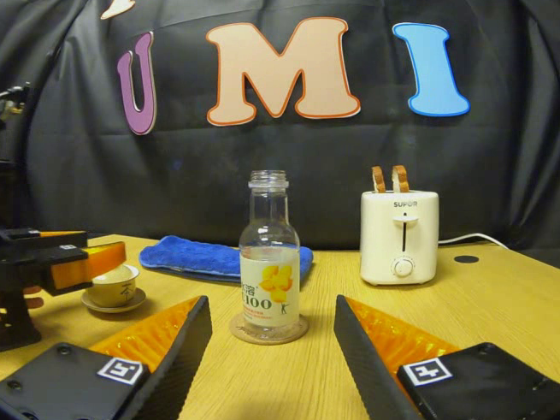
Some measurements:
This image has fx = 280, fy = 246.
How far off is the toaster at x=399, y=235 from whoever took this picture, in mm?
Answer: It's 403 mm away.
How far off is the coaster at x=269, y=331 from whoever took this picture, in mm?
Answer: It's 289 mm away.
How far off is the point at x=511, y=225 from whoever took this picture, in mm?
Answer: It's 554 mm away.
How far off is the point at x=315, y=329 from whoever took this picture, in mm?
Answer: It's 320 mm away.
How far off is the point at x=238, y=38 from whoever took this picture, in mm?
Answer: It's 594 mm away.
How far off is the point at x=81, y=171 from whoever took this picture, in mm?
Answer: It's 750 mm away.
